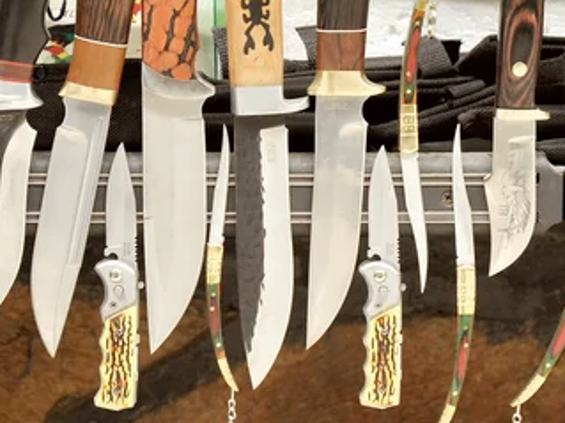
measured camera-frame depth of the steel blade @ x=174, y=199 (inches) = 54.2
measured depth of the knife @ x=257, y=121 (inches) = 54.2
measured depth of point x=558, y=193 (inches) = 54.9
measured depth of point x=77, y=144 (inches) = 53.8
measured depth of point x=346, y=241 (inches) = 54.6
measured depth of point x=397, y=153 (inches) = 55.5
